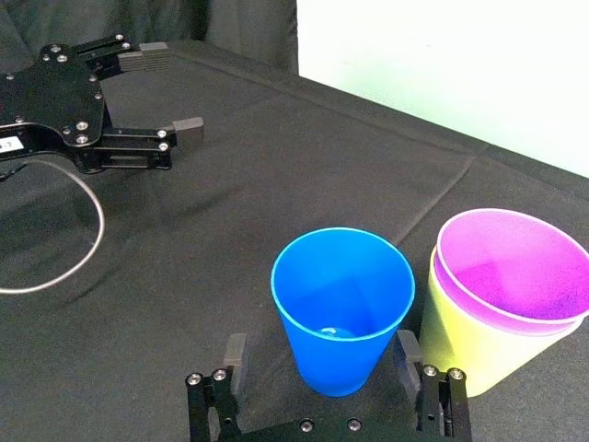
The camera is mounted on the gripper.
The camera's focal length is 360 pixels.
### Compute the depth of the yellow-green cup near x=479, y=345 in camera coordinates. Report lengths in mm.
about 154 mm

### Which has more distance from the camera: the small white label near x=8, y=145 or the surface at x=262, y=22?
the surface at x=262, y=22

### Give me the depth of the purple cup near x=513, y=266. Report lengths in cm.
about 18.6 cm

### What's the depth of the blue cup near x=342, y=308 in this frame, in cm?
about 21.7 cm

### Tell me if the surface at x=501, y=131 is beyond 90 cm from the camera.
no

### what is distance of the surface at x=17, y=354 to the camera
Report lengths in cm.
about 22.7 cm

